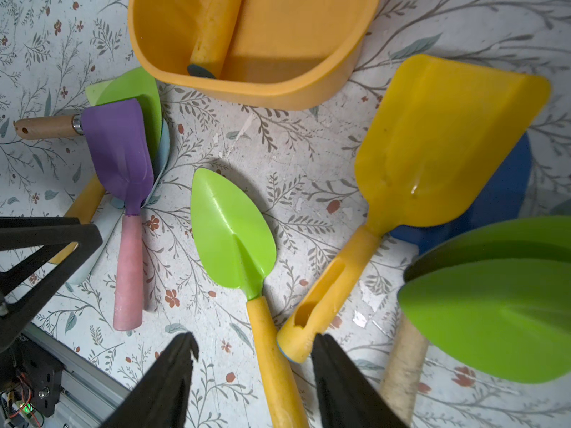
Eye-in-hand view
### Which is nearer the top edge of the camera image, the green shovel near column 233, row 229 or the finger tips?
the green shovel near column 233, row 229

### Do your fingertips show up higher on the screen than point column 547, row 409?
yes

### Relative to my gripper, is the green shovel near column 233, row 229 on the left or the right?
left

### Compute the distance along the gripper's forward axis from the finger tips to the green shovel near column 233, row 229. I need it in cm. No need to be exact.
12 cm

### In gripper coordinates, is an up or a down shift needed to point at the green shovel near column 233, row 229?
down

